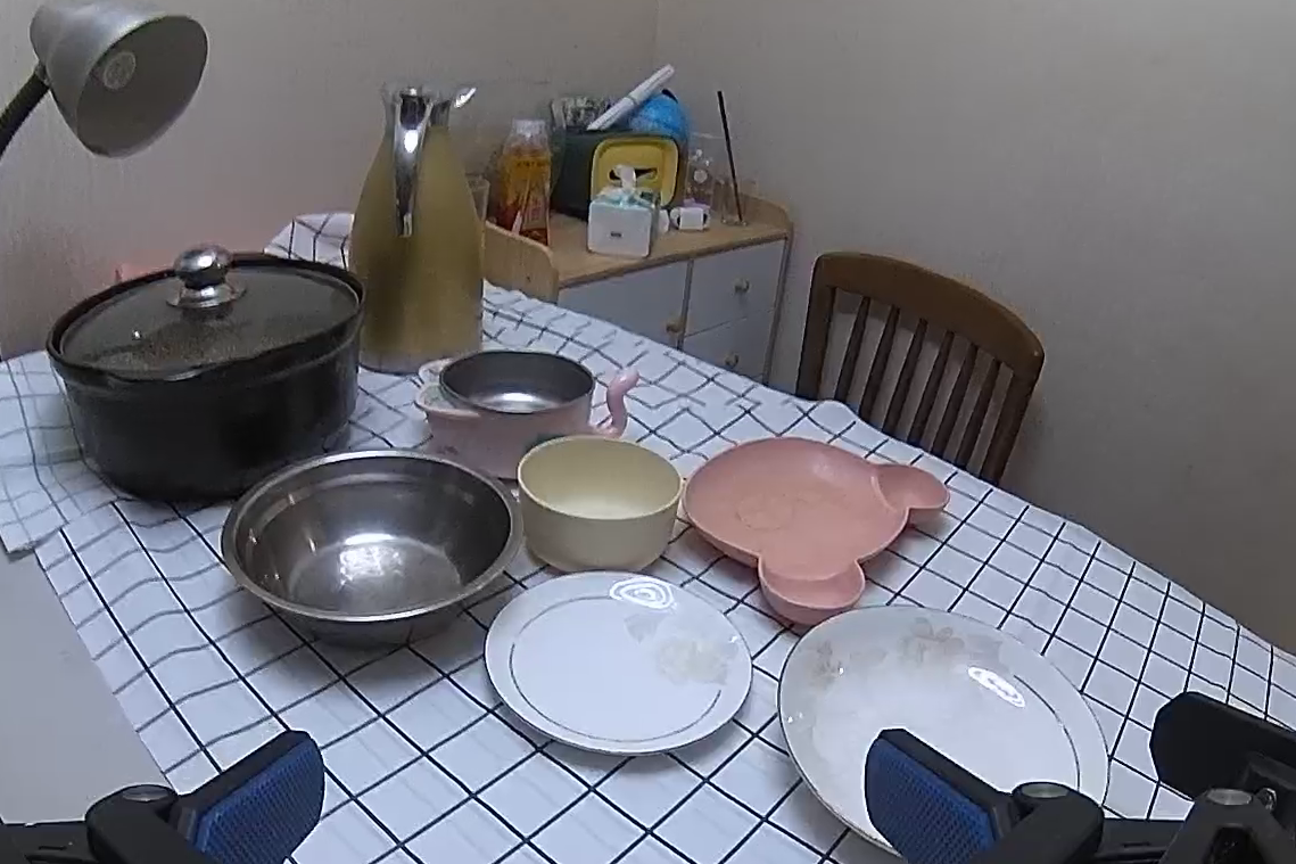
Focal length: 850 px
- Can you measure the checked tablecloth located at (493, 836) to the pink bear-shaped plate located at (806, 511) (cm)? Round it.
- Approx. 38 cm.
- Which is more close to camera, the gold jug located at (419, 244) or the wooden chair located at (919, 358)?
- The gold jug.
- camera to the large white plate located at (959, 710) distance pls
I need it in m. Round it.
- Approx. 0.48 m.
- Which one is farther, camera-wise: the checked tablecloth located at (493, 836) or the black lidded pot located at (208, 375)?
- The black lidded pot.
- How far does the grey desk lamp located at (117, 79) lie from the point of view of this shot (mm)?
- Approx. 552 mm.
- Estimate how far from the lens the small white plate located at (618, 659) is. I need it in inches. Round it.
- Approx. 20 in.
